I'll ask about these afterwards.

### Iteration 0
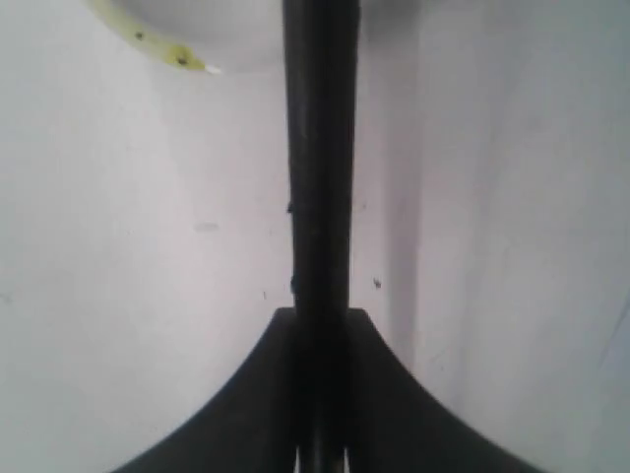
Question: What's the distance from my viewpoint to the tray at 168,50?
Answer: 11.3 cm.

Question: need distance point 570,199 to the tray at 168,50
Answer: 12.7 cm.


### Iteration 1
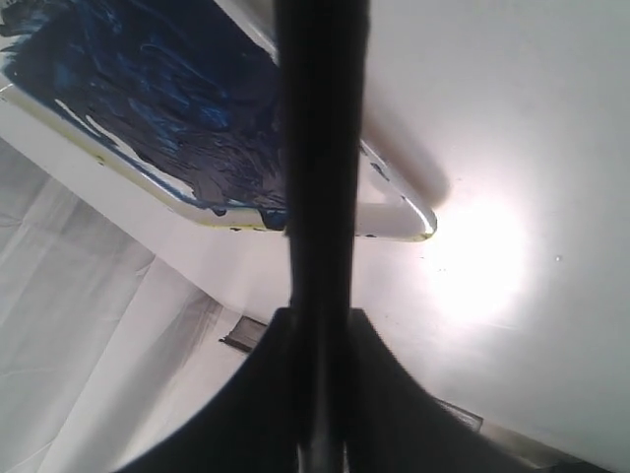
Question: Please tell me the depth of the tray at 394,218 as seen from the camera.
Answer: 24.6 cm.

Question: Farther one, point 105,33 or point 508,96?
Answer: Point 105,33.

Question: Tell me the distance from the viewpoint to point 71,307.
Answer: 73.2 cm.

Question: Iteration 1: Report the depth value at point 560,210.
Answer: 18.9 cm.


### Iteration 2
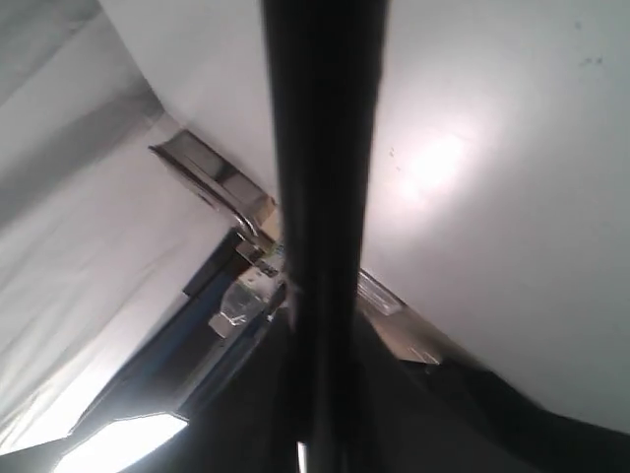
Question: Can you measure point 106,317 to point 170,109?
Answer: 83.4 cm.


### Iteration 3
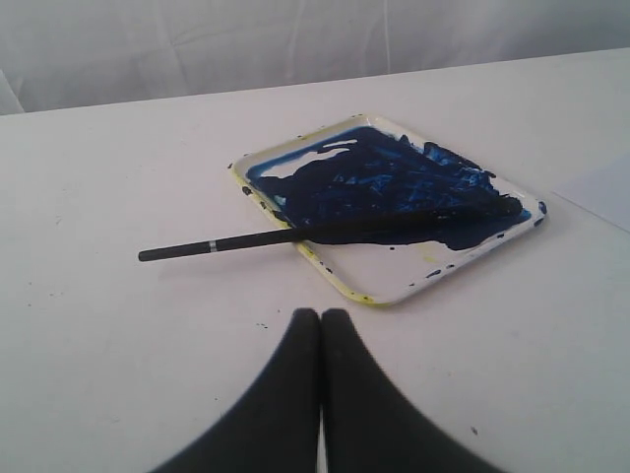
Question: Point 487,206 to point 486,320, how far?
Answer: 12.6 cm.

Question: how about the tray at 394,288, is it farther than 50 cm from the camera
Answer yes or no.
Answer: No.

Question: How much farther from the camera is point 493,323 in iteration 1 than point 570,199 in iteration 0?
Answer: 18.7 cm.

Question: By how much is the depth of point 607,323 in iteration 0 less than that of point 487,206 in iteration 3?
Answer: 22.2 cm.

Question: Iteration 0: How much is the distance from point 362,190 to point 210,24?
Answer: 6.5 cm.

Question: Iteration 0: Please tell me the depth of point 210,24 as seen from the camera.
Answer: 11.2 cm.

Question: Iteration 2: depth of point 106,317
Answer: 137.8 cm.

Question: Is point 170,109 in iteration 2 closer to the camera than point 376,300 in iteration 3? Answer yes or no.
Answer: No.

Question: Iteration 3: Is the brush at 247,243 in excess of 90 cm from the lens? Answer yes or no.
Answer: No.

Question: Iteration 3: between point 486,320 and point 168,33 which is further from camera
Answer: Point 168,33.

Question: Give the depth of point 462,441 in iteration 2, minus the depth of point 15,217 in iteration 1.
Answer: -54.5 cm.

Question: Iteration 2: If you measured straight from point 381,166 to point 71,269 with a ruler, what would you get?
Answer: 91.4 cm.

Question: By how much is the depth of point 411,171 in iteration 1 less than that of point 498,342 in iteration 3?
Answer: 8.8 cm.

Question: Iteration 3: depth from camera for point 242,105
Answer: 65.3 cm.

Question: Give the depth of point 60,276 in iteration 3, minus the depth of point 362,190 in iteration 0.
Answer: 24.6 cm.

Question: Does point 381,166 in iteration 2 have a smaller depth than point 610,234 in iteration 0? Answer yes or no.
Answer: No.

